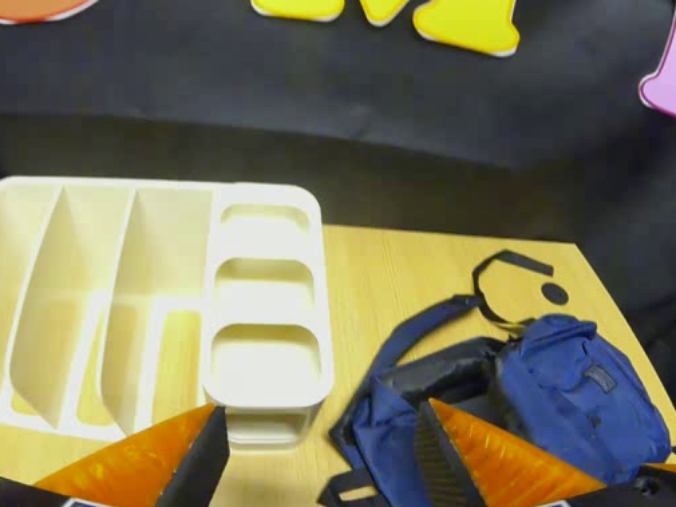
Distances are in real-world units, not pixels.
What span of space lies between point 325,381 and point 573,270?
56.5 centimetres

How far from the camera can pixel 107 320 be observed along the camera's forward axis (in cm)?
31.8

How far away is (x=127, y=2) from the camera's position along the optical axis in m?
0.383

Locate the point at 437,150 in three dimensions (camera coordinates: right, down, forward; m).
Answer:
(0.134, -0.157, 0.547)

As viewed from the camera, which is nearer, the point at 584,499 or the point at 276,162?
the point at 584,499

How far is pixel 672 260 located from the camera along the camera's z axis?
583 mm

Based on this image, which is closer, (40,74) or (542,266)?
(40,74)

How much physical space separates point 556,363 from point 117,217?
0.484m

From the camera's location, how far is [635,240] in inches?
25.64

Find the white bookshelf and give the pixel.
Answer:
[101,301]

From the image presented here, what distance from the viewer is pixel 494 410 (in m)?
0.365

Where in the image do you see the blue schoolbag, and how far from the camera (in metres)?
[582, 395], 0.379 metres

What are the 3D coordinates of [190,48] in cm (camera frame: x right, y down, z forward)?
(-17.8, -28.2, 44.0)

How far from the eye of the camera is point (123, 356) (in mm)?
366

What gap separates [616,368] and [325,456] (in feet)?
1.155

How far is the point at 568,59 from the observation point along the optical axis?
1.458 ft

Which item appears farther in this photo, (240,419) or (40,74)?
(40,74)

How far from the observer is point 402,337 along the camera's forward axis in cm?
48.5

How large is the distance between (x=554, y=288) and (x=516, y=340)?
258 mm
